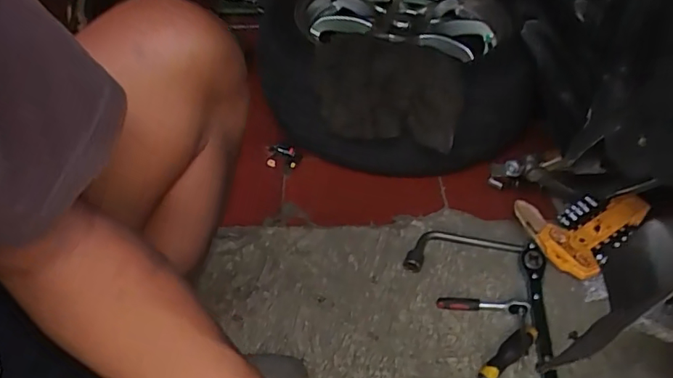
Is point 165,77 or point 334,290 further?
point 334,290

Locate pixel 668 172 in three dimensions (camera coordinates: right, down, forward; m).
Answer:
(0.493, -0.025, 0.742)

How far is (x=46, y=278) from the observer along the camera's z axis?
351 millimetres

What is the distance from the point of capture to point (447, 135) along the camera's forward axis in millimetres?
869

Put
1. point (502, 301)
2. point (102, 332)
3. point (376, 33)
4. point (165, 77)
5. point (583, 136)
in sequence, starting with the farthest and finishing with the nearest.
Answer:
point (376, 33)
point (502, 301)
point (583, 136)
point (165, 77)
point (102, 332)

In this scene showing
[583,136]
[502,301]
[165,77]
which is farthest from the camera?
[502,301]

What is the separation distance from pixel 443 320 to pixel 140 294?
553 mm

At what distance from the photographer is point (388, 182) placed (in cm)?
104.4

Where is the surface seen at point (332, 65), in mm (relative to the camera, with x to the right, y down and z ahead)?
(-6, -225, 984)

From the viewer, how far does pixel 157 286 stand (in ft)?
1.22

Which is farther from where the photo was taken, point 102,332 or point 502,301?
point 502,301

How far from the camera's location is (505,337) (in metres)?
0.78

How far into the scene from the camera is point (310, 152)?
3.560ft

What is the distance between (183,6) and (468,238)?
2.071 ft

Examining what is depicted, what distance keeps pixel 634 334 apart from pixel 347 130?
1.919 feet

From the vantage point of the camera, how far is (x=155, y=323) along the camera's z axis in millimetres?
369

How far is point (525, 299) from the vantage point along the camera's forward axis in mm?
810

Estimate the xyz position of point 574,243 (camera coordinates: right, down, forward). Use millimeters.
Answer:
(407, 93, 859)

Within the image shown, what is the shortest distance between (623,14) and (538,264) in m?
0.42

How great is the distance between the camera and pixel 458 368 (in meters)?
0.75

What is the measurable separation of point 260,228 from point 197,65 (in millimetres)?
528

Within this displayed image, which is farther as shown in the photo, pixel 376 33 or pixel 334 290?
pixel 376 33

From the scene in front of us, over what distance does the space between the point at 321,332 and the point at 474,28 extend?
0.74 meters
